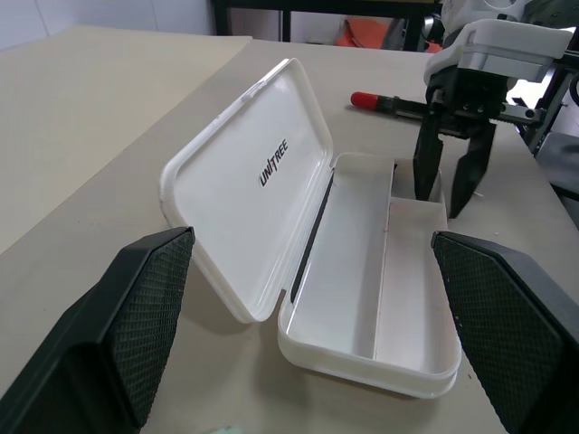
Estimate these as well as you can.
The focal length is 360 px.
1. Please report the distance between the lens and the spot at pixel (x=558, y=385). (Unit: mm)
58
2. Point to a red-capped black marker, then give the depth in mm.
(x=389, y=104), 429 millimetres
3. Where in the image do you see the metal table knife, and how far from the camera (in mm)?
Metal table knife not found.
